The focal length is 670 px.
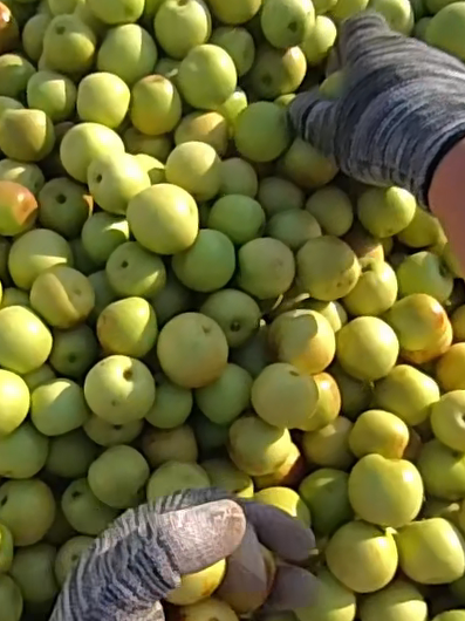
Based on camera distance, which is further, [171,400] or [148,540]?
[171,400]

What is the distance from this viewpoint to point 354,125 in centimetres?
35.3

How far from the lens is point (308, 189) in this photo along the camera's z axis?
1.404 feet

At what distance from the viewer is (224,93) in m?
0.412

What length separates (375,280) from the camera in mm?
393

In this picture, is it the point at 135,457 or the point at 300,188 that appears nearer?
the point at 135,457

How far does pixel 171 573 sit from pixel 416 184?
0.207 meters

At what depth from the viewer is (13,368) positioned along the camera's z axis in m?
0.335

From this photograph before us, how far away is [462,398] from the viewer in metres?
0.364

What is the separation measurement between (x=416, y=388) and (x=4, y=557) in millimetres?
238

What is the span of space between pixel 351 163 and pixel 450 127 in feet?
0.190

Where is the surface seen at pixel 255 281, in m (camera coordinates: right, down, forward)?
(0.012, -0.015, 0.374)

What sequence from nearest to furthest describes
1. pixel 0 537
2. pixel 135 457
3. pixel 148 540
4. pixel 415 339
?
pixel 148 540 → pixel 0 537 → pixel 135 457 → pixel 415 339

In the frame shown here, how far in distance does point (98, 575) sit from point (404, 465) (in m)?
0.178

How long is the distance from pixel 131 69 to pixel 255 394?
0.214 meters

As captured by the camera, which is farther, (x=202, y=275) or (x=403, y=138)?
(x=202, y=275)

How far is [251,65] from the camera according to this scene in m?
0.444

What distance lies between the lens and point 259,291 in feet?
1.233

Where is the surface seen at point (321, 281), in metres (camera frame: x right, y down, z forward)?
(0.048, -0.015, 0.378)

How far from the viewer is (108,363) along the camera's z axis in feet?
1.079

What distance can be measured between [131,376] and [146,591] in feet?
0.395

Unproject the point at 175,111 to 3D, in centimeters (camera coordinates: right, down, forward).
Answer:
(-3.5, -11.8, 40.6)

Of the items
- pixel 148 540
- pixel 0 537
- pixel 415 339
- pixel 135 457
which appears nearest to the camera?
pixel 148 540
